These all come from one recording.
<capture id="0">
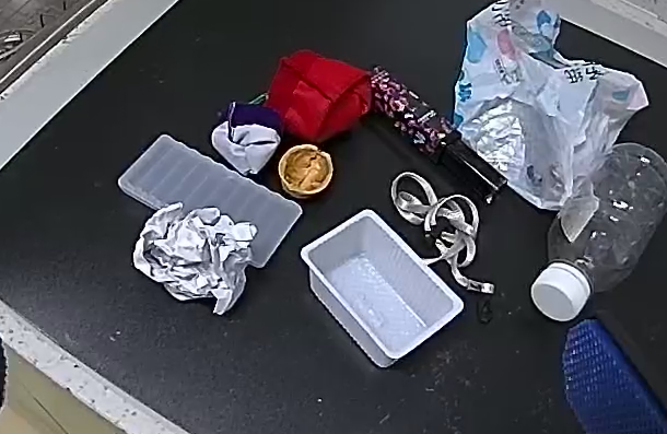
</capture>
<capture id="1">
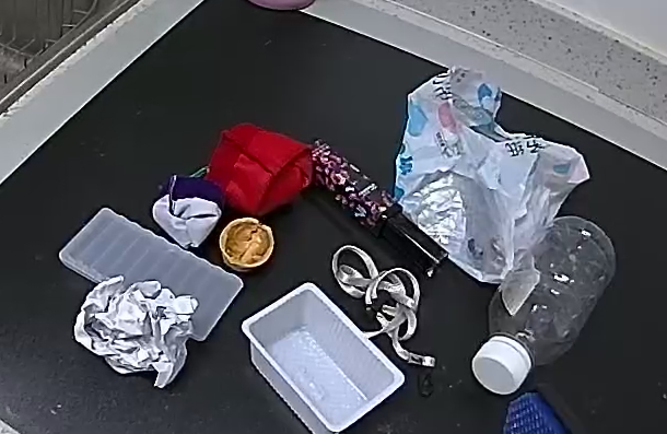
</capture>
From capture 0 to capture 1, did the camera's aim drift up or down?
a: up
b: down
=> a: up
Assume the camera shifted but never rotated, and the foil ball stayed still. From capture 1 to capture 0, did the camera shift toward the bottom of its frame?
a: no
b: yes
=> b: yes
